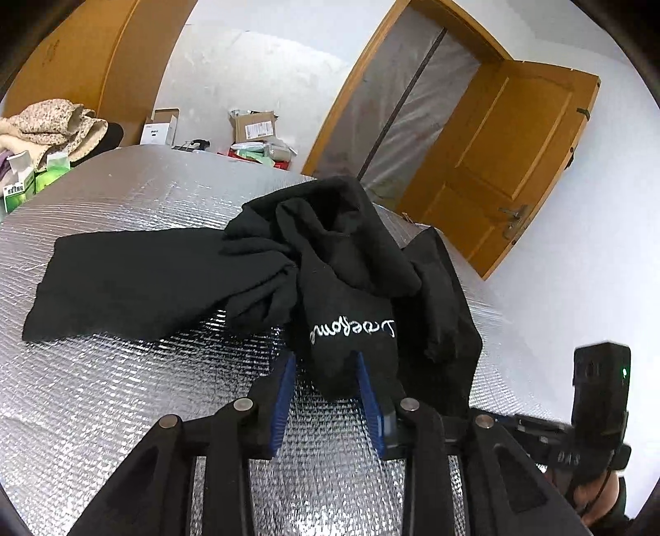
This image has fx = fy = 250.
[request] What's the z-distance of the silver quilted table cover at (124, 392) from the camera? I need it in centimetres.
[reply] 10 centimetres.
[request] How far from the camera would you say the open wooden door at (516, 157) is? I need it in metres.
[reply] 0.85 metres.
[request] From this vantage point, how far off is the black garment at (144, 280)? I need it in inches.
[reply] 6 inches.
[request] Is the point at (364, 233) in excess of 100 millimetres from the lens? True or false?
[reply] True.
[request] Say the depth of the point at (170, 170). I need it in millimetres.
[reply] 310 millimetres.
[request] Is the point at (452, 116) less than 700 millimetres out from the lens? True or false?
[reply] False.
